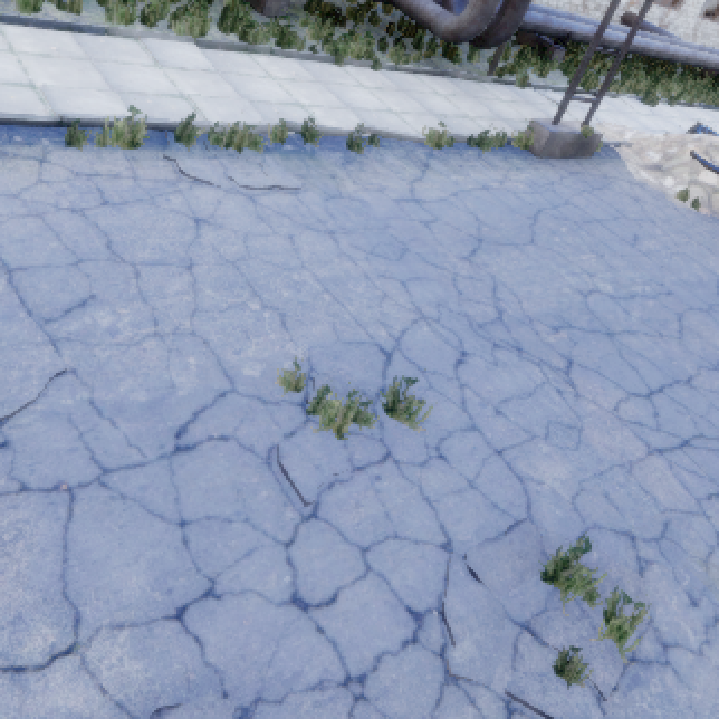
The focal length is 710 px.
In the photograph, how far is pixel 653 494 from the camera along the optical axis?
6878 millimetres

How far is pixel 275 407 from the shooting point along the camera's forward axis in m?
6.19

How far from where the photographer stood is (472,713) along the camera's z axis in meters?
4.80

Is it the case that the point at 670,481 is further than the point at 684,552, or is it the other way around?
the point at 670,481

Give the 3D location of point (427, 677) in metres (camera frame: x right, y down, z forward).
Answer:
(0.46, 1.96, 4.88)

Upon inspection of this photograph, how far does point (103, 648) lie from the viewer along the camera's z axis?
4.43 meters

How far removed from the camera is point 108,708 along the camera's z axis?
166 inches

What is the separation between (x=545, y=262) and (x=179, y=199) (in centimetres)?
502

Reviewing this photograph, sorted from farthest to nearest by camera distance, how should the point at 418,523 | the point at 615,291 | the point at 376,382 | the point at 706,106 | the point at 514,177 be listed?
1. the point at 706,106
2. the point at 514,177
3. the point at 615,291
4. the point at 376,382
5. the point at 418,523

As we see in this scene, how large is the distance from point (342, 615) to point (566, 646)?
1648 mm

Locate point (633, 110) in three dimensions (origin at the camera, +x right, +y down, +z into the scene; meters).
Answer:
(7.79, -7.09, 18.92)

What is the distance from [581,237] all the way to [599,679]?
7.28 meters

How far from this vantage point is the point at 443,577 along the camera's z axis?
5468 mm

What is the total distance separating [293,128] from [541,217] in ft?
13.5

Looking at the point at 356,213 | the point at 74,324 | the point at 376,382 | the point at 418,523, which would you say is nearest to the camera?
the point at 418,523

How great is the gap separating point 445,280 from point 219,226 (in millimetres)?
2732

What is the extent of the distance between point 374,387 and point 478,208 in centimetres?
482

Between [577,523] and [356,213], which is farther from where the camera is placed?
[356,213]

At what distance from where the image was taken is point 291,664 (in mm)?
4683

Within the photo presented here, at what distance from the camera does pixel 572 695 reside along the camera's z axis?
5053 mm

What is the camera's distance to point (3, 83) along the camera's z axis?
28.7 feet

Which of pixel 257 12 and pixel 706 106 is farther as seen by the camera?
pixel 706 106

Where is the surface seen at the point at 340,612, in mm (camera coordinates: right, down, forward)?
(-99, 1608, 5022)
